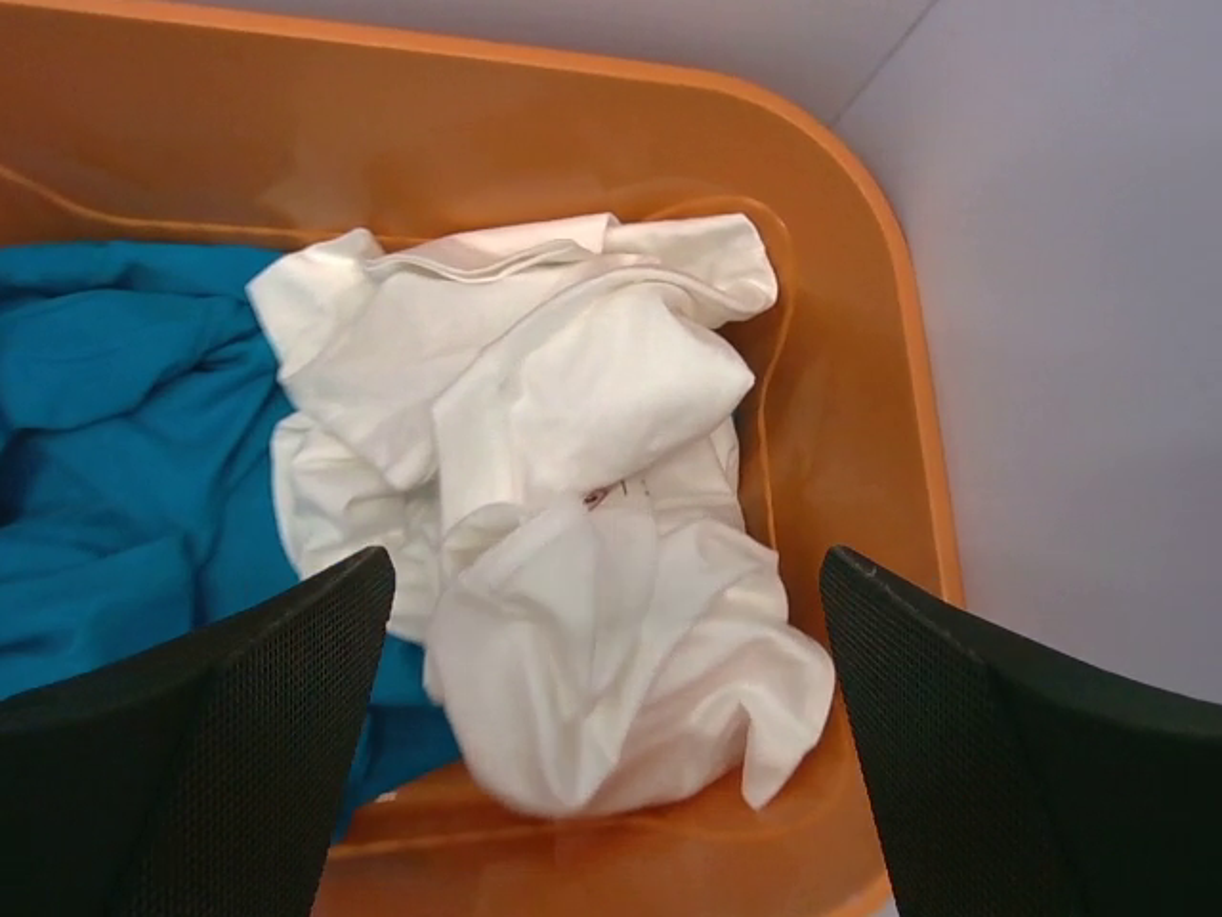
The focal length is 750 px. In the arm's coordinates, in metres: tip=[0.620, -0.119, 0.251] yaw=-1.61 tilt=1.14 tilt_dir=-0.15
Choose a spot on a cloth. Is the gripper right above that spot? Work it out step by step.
Cloth: at (516, 396)
Where the gripper would land: (545, 595)
Offset right in the image ≈ -0.008 m
Offset up in the image ≈ 0.069 m
Image right, in the arm's axes = (cos(yaw), sin(yaw)) = (cos(-1.61), sin(-1.61)) = (-0.039, -0.999)
Image up, in the arm's axes = (-sin(yaw), cos(yaw)) = (0.999, -0.039)
Move = offset right × image right + offset up × image up = -0.008 × (-0.039, -0.999) + 0.069 × (0.999, -0.039) = (0.069, 0.005) m
Goal = tip + move = (0.620, -0.119) + (0.069, 0.005) = (0.689, -0.114) m
Distance to move = √(0.069² + 0.005²) = 0.069 m
Lined up (within 0.02 m)? 0.069 ≥ 0.02, so no
